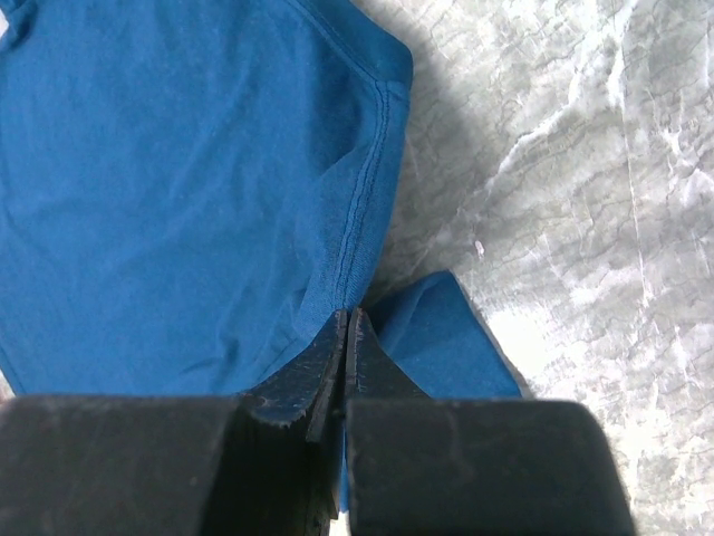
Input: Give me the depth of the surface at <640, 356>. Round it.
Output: 0.20m
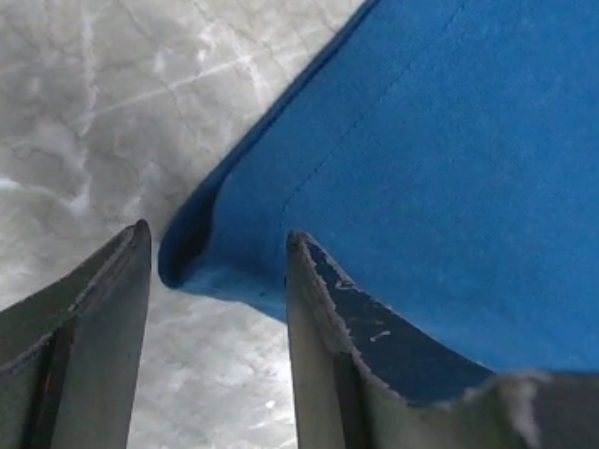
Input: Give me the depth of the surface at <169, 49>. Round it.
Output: 0.14m
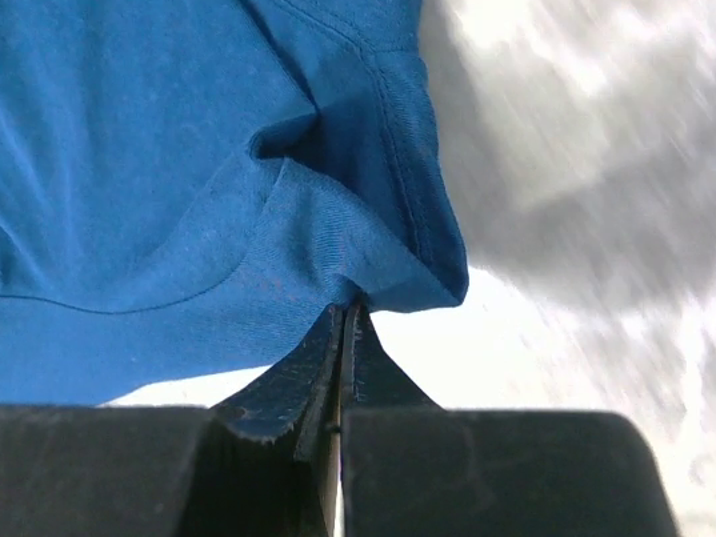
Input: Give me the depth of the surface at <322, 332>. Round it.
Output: 0.12m
